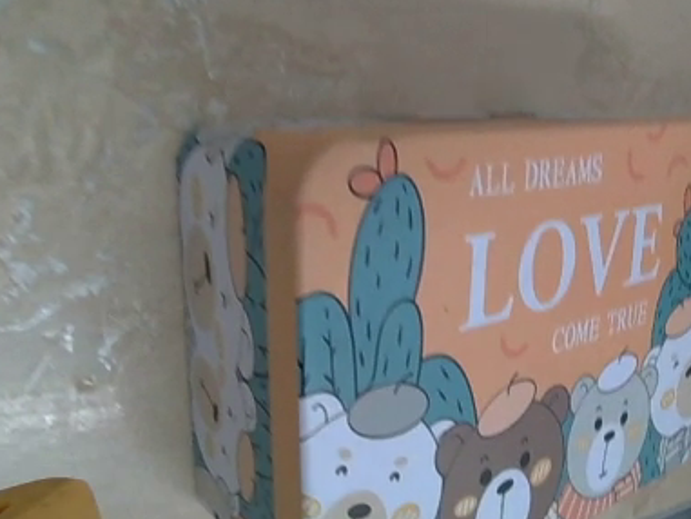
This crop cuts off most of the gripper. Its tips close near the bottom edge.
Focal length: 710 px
| end effector tip to the tin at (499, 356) distance | 9.7 centimeters |
